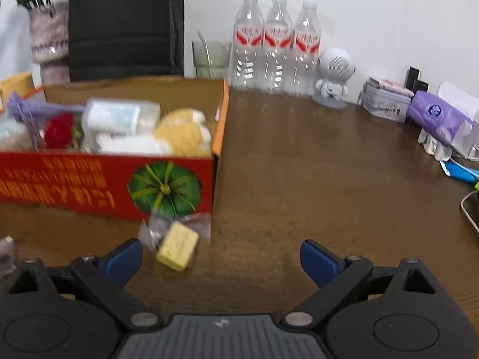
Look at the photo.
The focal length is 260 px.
After exchanging the two side halves of this picture, would the left half contain the part of the box seen at [81, 182]? no
Which way, right or left, should the black paper bag seen at [126, 6] be pushed, as seen from the camera, to bring it to the middle of the picture? right
